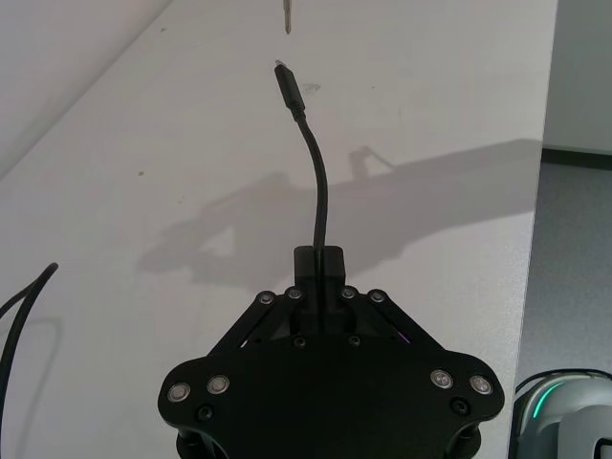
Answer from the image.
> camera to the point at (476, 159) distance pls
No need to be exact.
It's 285 mm away.
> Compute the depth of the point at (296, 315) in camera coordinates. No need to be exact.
It's roughly 146 mm from the lens.
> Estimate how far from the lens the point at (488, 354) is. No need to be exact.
209 mm, roughly.
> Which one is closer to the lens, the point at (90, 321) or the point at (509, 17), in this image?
Should be the point at (90, 321).
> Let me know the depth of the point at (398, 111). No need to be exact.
That's 334 mm.
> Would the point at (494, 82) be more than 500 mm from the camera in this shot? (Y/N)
N
